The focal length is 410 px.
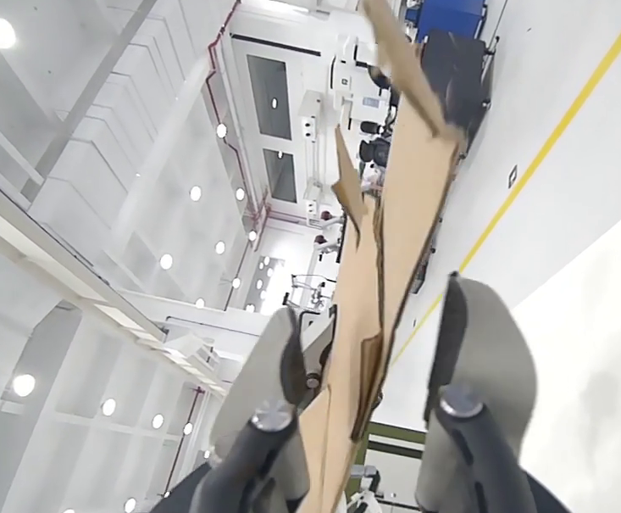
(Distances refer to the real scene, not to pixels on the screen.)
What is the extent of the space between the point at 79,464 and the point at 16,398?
1312mm

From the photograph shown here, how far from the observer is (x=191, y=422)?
7.765m

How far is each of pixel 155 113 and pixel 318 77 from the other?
3314 mm

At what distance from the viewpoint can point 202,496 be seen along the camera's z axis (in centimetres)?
6.7

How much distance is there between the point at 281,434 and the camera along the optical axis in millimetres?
78

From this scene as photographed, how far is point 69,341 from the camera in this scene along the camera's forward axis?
5231 millimetres

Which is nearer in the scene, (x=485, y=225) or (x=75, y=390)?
(x=485, y=225)

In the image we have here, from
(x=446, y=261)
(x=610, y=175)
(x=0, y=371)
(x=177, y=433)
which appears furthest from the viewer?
(x=177, y=433)

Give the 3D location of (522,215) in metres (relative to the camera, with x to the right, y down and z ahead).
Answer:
(1.134, -0.235, 2.098)

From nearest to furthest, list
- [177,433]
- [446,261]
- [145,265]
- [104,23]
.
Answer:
[446,261] → [104,23] → [145,265] → [177,433]

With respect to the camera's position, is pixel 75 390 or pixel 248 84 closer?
pixel 75 390

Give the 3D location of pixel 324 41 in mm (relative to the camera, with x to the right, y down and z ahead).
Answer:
(222, -3742, 7540)

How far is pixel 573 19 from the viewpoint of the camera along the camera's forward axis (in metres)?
1.976

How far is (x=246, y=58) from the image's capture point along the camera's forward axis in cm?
811.7

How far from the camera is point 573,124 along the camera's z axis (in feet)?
5.700

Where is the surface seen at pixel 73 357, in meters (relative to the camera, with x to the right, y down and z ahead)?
(-3.002, 1.280, 5.350)

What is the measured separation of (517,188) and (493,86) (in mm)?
1506

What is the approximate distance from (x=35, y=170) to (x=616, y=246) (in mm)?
5289

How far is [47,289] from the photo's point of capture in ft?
16.979

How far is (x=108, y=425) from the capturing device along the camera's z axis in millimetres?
5825

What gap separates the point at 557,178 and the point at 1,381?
5.558m

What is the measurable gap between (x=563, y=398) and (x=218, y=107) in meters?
8.180

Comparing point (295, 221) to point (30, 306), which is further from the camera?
point (295, 221)
